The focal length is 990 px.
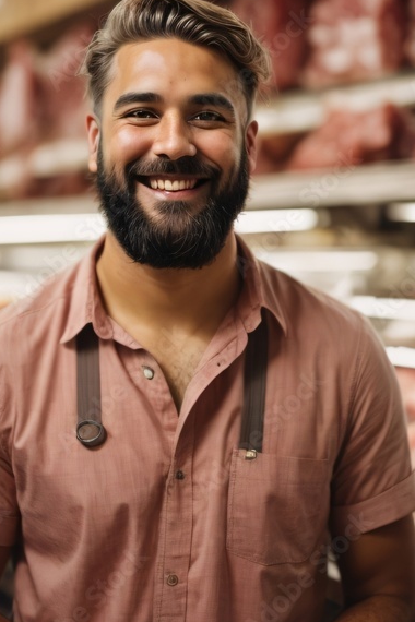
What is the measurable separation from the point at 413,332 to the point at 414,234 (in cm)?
64

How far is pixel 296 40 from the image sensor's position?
12.3 feet

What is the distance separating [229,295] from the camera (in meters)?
1.97

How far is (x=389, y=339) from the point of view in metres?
3.40

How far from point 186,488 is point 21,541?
39cm

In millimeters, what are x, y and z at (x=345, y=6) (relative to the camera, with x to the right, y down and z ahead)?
(492, -1086, 3473)

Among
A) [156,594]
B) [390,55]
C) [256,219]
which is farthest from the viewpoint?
[256,219]

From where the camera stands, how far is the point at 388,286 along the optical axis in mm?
3785

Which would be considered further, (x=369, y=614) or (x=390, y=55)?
(x=390, y=55)

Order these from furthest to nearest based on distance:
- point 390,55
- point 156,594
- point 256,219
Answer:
point 256,219 > point 390,55 > point 156,594

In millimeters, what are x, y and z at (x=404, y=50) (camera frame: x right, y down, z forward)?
(673, -889, 3347)

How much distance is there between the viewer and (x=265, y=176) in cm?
339

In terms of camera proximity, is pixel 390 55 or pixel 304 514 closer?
pixel 304 514

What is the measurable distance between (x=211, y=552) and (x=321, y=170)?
1.66m

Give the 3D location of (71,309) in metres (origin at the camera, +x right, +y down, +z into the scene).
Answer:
(-0.26, 0.00, 1.91)

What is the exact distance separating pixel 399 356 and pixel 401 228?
81 cm

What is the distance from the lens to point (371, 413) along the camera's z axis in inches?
74.8

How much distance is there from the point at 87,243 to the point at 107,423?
361 centimetres

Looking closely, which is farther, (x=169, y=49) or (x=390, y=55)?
(x=390, y=55)

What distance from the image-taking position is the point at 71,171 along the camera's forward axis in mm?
5121

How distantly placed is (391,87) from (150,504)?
6.47 ft

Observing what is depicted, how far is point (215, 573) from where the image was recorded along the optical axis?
1.78 m

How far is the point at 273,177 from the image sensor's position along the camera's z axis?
332cm
